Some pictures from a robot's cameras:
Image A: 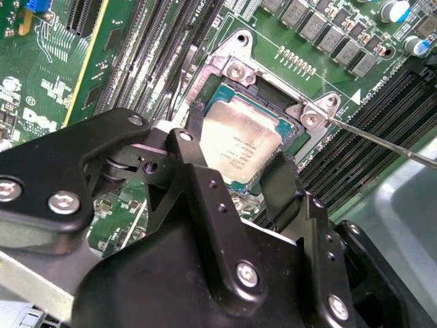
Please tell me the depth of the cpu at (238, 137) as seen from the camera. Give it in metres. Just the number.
0.145
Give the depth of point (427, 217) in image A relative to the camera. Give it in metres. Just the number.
0.138
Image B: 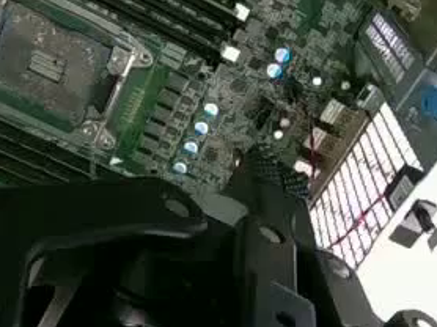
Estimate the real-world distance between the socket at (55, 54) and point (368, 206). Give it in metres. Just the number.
0.191
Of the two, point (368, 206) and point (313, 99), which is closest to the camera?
point (368, 206)
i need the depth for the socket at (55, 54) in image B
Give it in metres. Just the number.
0.349
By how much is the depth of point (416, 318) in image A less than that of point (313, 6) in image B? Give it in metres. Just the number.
0.254
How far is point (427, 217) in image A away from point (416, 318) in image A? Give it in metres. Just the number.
0.075
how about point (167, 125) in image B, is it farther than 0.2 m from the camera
Yes.
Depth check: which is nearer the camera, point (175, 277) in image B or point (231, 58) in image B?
point (175, 277) in image B
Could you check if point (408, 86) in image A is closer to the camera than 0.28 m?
Yes.
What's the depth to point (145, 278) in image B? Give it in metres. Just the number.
0.108
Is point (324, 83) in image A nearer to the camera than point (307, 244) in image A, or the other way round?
point (307, 244) in image A
